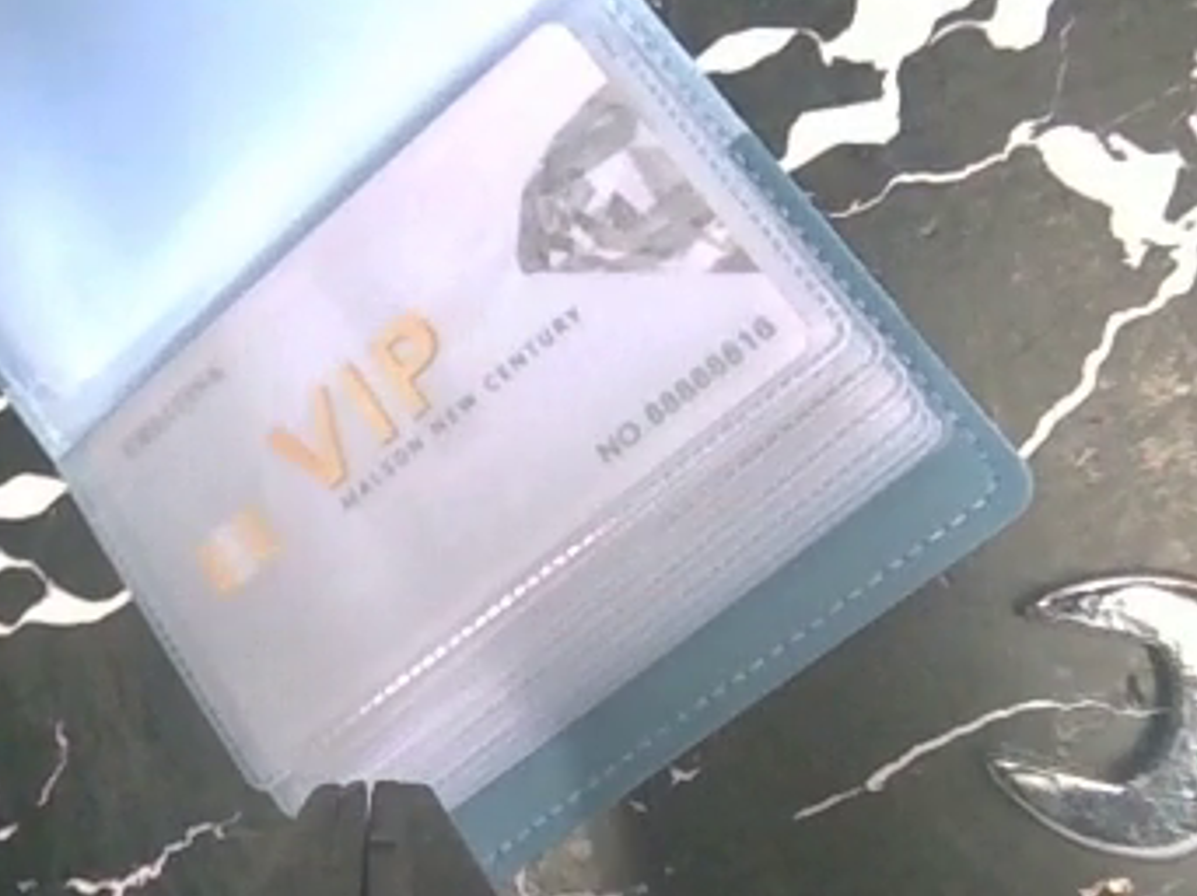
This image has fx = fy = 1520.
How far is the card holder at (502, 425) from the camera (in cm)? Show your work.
Real size: about 9.9 cm
Opposite edges: (88, 518), (670, 42)
Size in the image = sqrt((670 - 88)^2 + (518 - 42)^2) = 752 px
Depth = focal length * real size / size in the image = 1520 * 9.9 / 752 = 20.0 cm
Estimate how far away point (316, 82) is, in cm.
20.1
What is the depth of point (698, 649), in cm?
18.8
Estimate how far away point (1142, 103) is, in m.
0.178
